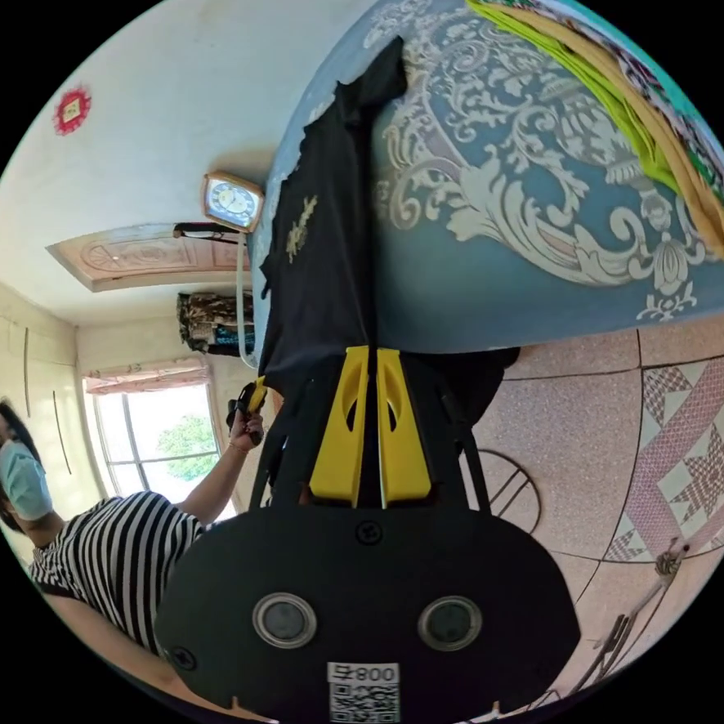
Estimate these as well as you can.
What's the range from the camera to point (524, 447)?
Roughly 64.1 cm.
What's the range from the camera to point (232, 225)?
Roughly 121.1 cm.
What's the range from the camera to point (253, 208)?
Roughly 108.3 cm.
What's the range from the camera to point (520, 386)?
Roughly 64.5 cm.
